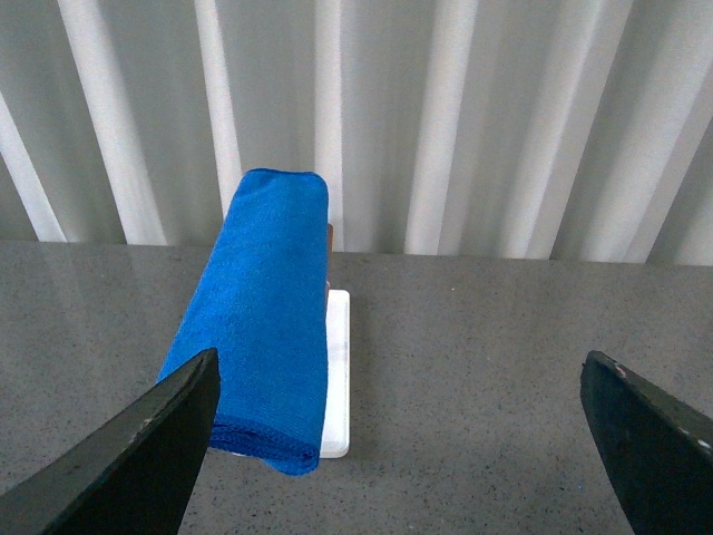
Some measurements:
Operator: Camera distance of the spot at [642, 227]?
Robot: 26.9 in
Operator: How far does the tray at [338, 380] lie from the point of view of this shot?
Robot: 18.3 in
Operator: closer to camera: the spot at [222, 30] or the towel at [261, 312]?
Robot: the towel at [261, 312]
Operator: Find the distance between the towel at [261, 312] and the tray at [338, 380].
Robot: 7.2 in
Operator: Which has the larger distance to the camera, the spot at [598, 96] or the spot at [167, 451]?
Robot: the spot at [598, 96]
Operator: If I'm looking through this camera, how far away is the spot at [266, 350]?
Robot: 11.4 in
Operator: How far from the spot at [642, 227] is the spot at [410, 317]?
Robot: 16.2 in
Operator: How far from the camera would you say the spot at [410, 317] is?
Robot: 22.4 in
